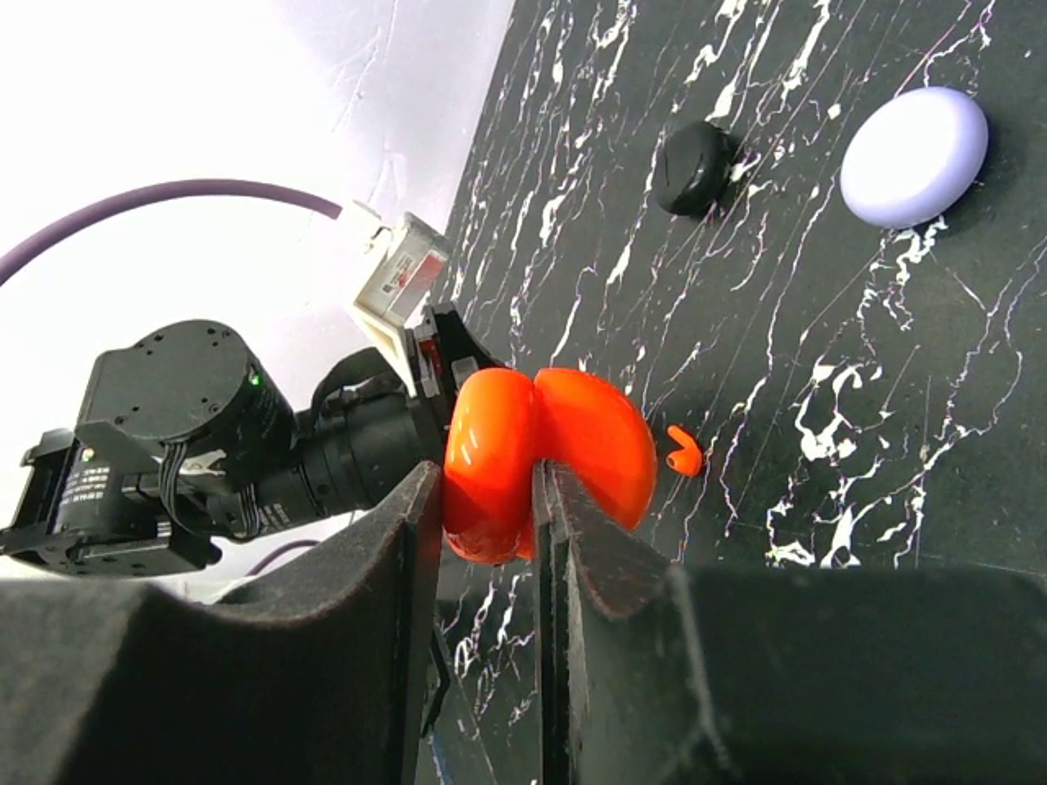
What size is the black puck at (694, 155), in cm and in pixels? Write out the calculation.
Actual size ≈ 4.8 cm
Edge pixels: (681, 215), (702, 121)
Apparent size = sqrt((702 - 681)^2 + (215 - 121)^2) = 96 px
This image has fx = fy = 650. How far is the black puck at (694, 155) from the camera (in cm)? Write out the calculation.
Depth = focal length * actual size / apparent size = 650 * 4.8 / 96 = 32.5 cm
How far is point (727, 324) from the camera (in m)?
0.316
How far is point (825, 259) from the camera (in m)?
0.272
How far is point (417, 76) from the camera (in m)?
0.693
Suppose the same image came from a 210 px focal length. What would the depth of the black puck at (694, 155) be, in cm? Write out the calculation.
Depth = focal length * actual size / apparent size = 210 * 4.8 / 96 = 10.5 cm
